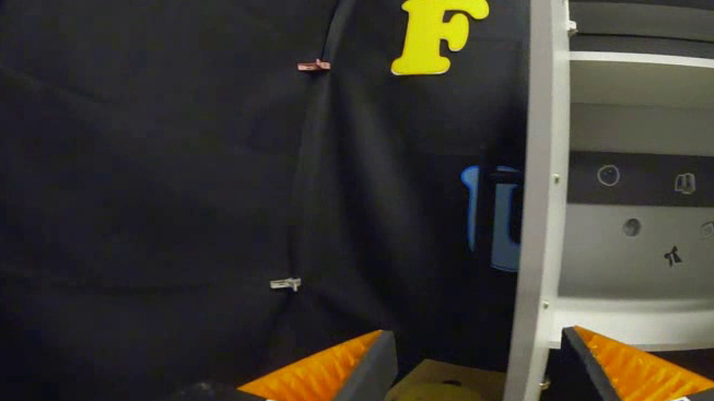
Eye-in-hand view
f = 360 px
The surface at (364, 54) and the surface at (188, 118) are sixty-one centimetres apart.
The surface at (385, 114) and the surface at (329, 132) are eighteen centimetres apart.
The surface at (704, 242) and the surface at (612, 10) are fifty-seven centimetres apart.
